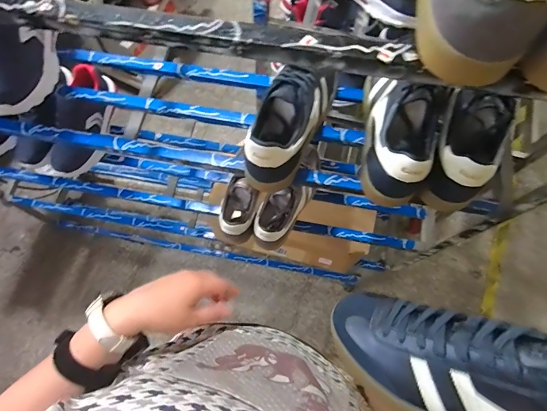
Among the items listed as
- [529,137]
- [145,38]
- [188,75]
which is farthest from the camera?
[529,137]

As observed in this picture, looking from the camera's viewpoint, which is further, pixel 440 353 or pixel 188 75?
pixel 188 75

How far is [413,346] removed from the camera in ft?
0.97

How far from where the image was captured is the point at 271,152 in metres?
0.44

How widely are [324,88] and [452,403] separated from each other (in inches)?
16.64

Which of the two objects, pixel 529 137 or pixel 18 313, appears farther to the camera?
pixel 18 313

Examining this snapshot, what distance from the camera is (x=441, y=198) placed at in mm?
492

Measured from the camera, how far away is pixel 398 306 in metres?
0.33

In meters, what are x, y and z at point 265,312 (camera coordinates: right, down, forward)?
(-0.034, 0.420, 1.335)

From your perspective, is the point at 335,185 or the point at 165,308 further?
the point at 335,185

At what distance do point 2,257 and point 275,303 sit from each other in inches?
44.00

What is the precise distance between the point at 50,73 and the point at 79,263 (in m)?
0.97

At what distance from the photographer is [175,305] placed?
36.0cm

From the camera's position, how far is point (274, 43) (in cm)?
30.1

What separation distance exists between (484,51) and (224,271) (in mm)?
1197

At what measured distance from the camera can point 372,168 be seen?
0.49 meters

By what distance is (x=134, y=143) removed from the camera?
21.77 inches

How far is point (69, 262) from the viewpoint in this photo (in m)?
1.31

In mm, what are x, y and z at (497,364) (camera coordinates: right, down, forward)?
(157, 112, 246)

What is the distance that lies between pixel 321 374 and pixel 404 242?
0.46 metres

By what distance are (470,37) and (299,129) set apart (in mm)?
248

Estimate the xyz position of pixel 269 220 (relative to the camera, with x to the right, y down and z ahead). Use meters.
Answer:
(-0.010, 0.033, 0.719)

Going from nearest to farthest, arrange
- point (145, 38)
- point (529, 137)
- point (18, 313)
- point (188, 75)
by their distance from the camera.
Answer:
point (145, 38)
point (188, 75)
point (529, 137)
point (18, 313)
